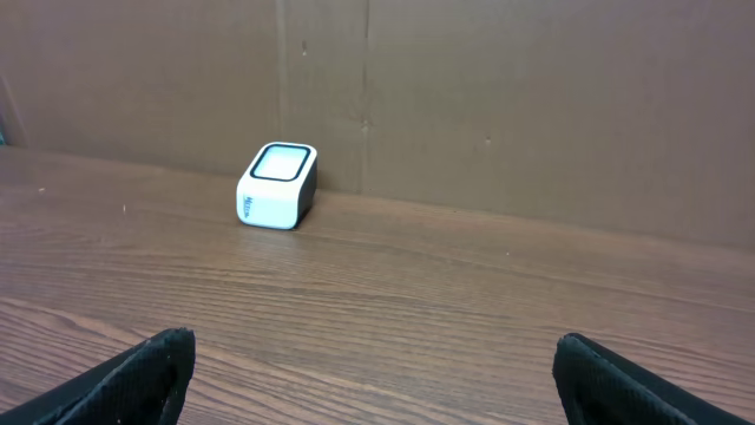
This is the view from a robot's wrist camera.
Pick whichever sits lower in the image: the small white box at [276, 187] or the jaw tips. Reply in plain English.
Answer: The jaw tips are lower in the image.
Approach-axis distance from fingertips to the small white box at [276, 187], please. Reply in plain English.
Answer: Moving straight along its axis, the tool tip reaches the level of the small white box at [276, 187] after 16.2 inches.
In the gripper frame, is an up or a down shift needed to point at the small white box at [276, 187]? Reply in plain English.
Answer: In the gripper frame, the vertical direction toward the small white box at [276, 187] is down.
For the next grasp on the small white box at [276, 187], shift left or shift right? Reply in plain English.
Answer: Relative to the end effector, the small white box at [276, 187] falls on the left.
